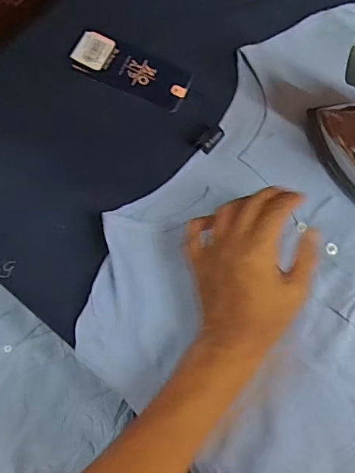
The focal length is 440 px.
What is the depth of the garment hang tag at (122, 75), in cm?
43.7
